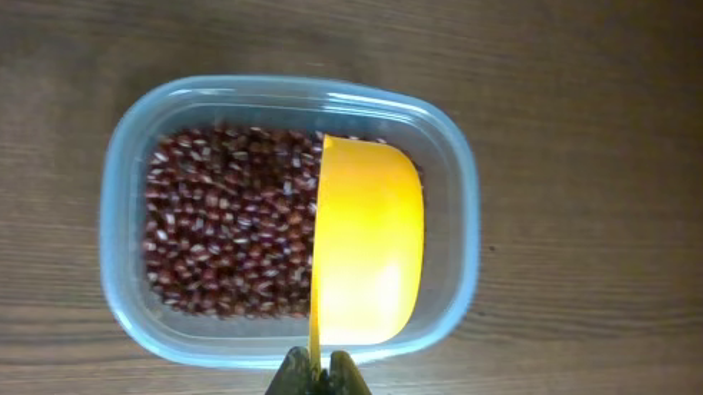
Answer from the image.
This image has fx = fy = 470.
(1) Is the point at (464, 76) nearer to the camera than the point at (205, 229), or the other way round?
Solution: The point at (205, 229).
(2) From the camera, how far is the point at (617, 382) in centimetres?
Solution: 34.1 cm.
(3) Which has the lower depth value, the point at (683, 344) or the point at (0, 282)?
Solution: The point at (0, 282).
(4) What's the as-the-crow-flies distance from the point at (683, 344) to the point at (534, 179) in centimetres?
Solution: 18.0 cm.
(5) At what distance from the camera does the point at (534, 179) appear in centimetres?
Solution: 32.9 cm.
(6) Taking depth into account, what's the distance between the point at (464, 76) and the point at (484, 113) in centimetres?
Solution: 2.8 cm.
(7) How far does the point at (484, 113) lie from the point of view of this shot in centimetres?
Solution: 32.0 cm.
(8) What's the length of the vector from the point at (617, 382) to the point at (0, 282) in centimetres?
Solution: 39.4 cm.
